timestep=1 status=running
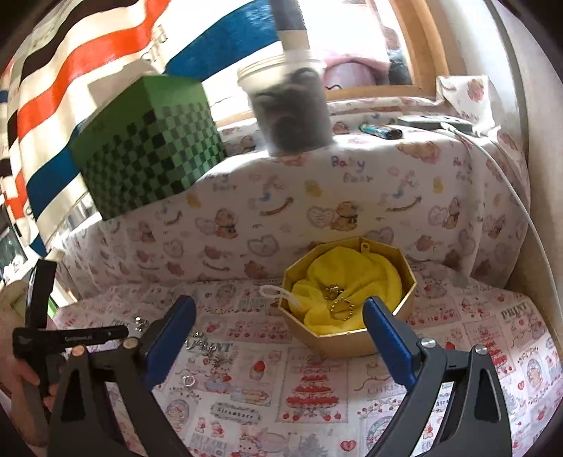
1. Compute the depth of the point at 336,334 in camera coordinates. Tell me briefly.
Around 13.7 cm.
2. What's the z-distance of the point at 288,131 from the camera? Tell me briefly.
Around 19.2 cm.
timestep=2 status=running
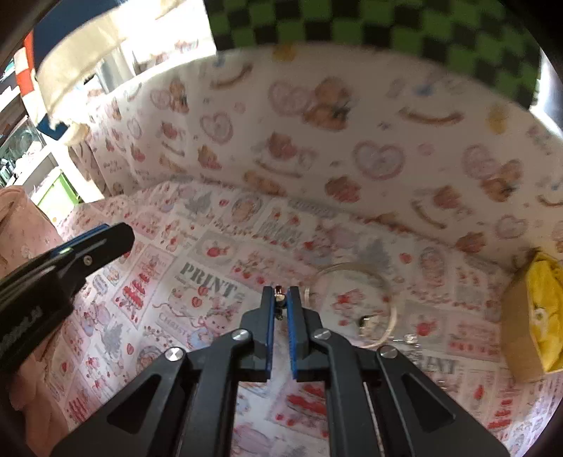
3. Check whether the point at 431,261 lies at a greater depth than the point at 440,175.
yep
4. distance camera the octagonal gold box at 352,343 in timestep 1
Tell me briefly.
14.0 cm or so.
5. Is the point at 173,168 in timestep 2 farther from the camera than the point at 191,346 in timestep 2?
yep
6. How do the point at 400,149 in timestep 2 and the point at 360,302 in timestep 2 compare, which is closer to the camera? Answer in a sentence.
Pretty sure it's the point at 400,149 in timestep 2.
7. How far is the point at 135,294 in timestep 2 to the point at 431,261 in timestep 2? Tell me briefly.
25.8 cm
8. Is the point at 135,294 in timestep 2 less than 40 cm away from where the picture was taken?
yep
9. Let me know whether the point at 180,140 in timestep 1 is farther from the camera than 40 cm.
nope
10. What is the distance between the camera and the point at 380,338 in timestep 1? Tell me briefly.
About 8.5 cm from the camera.
